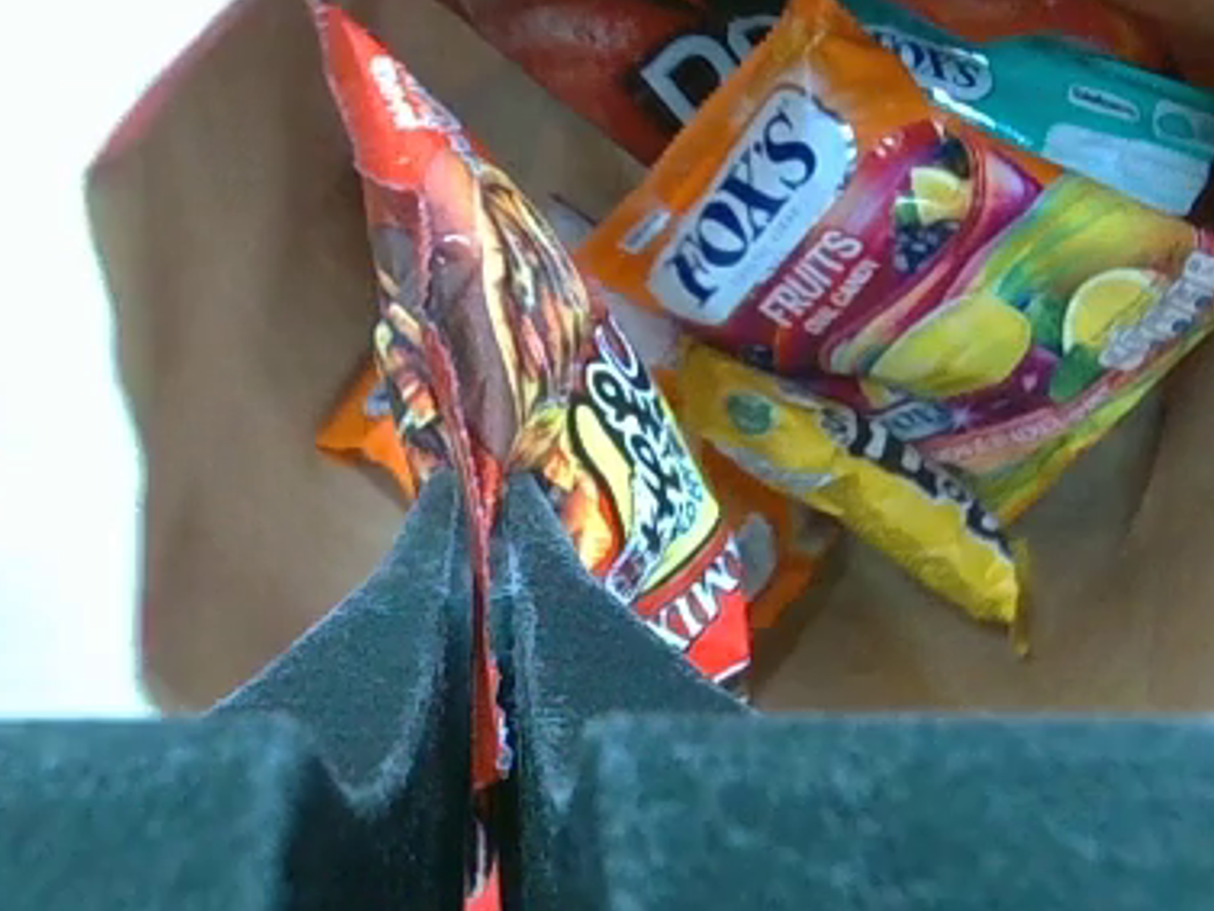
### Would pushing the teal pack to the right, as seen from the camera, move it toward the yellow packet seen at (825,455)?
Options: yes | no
no

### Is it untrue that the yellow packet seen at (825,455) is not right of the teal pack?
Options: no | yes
no

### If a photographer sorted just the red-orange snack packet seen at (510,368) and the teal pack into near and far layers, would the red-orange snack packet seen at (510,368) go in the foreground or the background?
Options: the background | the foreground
the foreground

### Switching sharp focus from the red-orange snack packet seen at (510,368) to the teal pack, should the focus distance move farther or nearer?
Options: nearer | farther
farther

